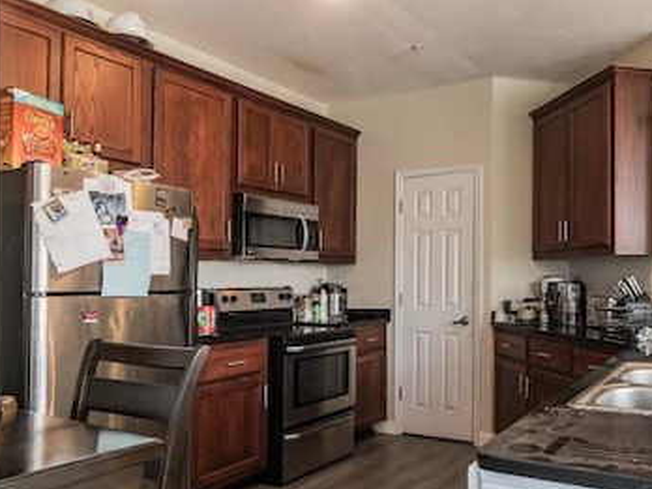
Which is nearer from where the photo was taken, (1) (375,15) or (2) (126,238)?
(2) (126,238)

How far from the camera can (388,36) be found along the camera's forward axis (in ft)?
12.0

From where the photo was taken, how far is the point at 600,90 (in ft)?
11.2

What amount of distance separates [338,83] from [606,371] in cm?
332

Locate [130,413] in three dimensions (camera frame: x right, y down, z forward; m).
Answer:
(-0.50, 0.44, 1.62)

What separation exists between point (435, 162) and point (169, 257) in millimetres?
2295

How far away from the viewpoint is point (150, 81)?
3.34m

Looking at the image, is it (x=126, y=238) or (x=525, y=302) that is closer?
(x=126, y=238)

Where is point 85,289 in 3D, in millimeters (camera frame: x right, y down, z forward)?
(-937, 191, 2566)

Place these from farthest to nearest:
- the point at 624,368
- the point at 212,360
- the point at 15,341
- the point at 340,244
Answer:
1. the point at 340,244
2. the point at 212,360
3. the point at 15,341
4. the point at 624,368

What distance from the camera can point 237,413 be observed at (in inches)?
127

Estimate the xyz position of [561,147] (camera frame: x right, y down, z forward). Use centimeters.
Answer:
(155, -64, 381)

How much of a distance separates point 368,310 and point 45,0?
8.97ft

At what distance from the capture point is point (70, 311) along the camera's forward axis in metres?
2.51

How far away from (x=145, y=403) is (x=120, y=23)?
7.45ft

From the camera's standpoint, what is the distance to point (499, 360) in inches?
156

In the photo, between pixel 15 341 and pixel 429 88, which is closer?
pixel 15 341

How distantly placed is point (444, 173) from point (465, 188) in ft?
0.67

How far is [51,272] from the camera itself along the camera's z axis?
247 centimetres

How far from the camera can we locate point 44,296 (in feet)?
8.01

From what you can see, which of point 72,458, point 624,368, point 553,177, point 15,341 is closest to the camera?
point 72,458

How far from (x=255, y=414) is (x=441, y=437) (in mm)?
1600

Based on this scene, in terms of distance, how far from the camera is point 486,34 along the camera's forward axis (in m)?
3.52
